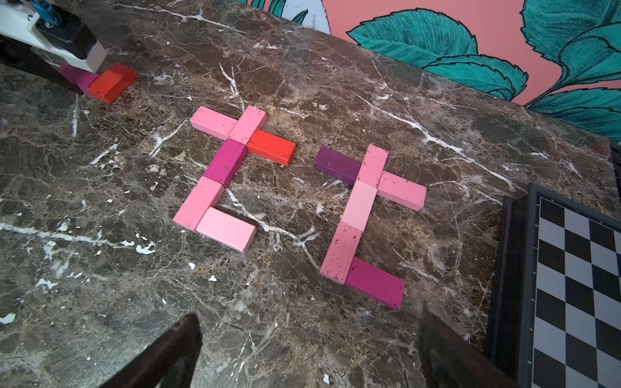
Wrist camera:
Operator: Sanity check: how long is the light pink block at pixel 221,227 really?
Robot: Around 0.064 m
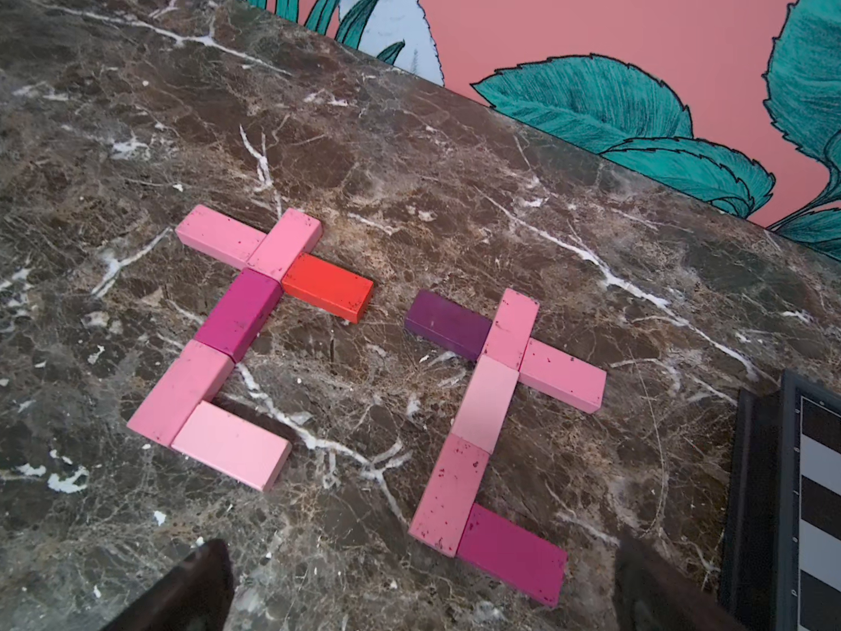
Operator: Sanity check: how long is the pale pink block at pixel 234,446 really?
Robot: Around 0.063 m
